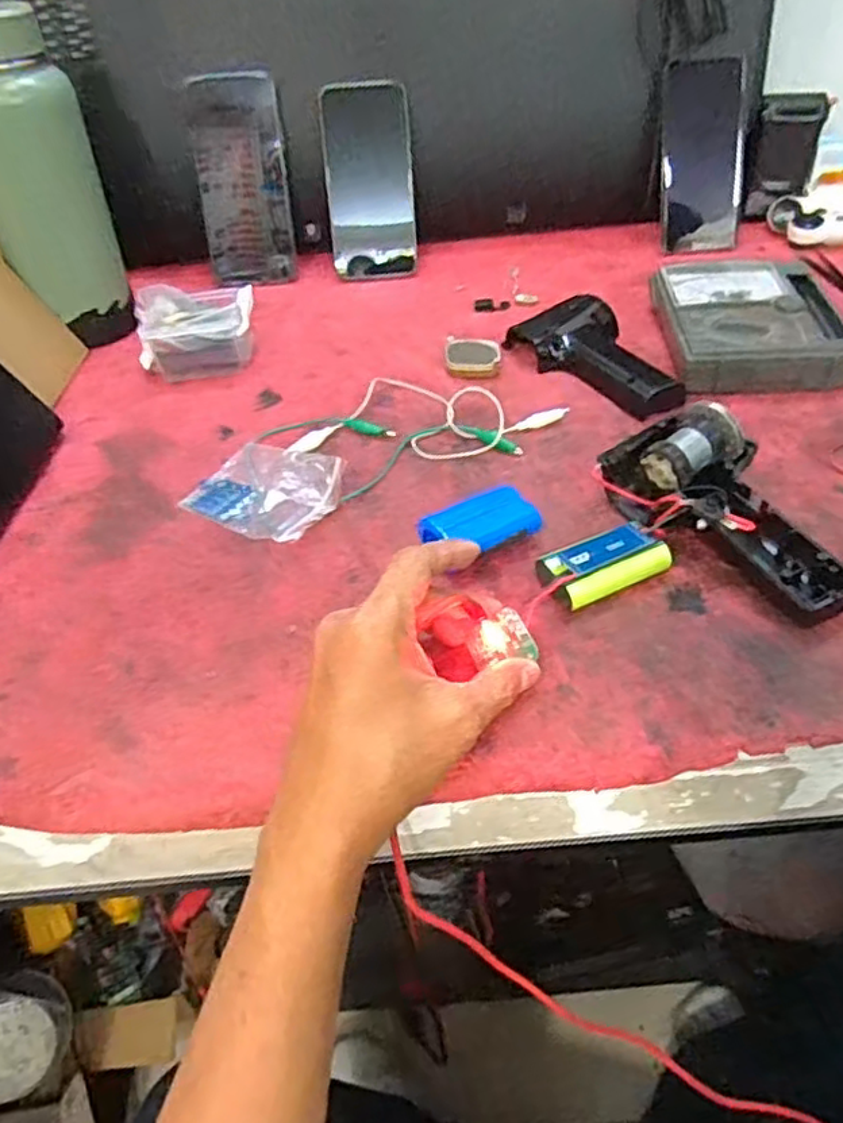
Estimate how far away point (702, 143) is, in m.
0.711
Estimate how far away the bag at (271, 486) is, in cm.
48.9
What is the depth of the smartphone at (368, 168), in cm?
70.9
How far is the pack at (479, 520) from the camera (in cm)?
44.3
